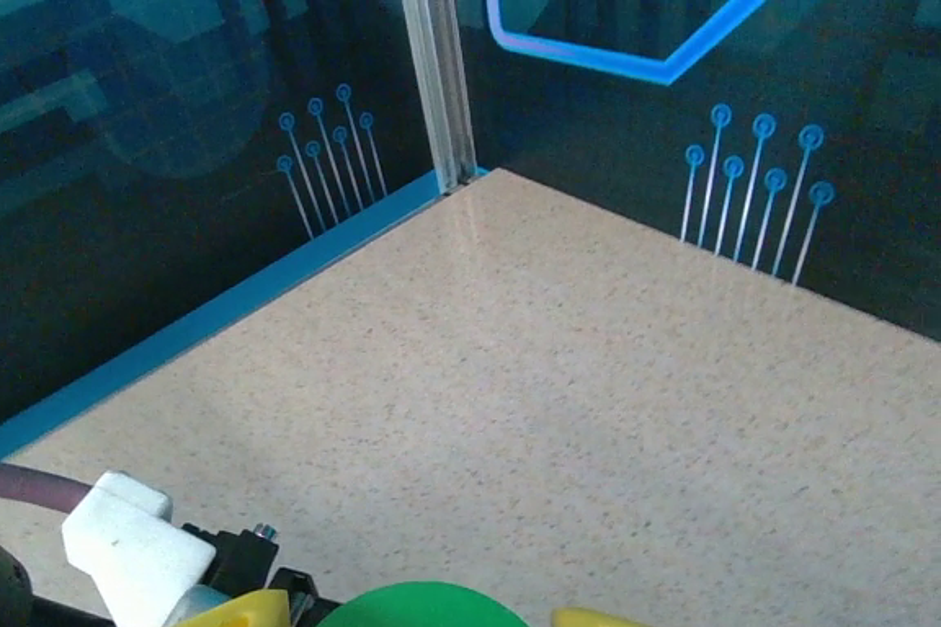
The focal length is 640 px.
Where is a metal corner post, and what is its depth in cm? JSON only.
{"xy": [441, 106], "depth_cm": 74.4}
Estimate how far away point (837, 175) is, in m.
0.46
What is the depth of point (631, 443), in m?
0.46
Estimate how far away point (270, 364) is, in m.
0.60
